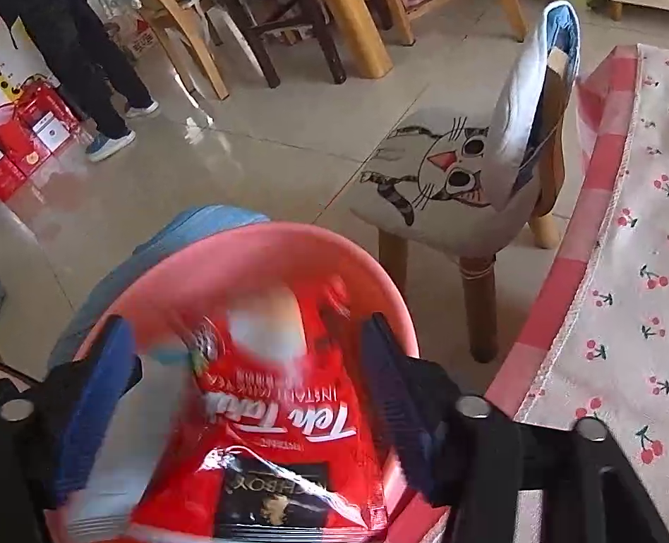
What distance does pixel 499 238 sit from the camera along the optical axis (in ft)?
1.593

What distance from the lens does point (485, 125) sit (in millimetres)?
583

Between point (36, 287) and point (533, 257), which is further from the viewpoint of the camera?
point (36, 287)

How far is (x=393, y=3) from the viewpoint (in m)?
1.239

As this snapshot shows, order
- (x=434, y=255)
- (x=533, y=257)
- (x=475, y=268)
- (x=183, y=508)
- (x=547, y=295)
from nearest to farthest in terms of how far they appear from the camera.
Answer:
1. (x=183, y=508)
2. (x=547, y=295)
3. (x=475, y=268)
4. (x=533, y=257)
5. (x=434, y=255)

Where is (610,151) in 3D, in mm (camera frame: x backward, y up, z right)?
(-248, 72, 195)

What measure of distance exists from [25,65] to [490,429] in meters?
3.262

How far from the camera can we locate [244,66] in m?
1.777

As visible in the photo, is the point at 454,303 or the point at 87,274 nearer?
the point at 454,303

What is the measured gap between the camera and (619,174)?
23.3 cm

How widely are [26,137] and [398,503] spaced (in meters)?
2.883

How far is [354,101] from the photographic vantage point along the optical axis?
4.126 ft

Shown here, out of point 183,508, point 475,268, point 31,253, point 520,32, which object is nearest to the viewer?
point 183,508

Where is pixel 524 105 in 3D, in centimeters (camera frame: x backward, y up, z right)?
(-30.4, 12.3, 15.6)

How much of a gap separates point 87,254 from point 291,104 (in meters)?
0.909

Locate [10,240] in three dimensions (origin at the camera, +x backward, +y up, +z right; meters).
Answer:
(-1.778, 0.111, -1.649)

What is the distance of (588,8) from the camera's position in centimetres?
106.6

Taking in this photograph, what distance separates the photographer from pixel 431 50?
1270mm

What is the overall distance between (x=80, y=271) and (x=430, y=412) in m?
1.530

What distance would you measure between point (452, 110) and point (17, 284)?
5.711 ft

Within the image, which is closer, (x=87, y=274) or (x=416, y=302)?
(x=416, y=302)

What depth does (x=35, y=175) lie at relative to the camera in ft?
7.212

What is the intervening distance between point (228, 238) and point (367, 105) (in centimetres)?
108.4
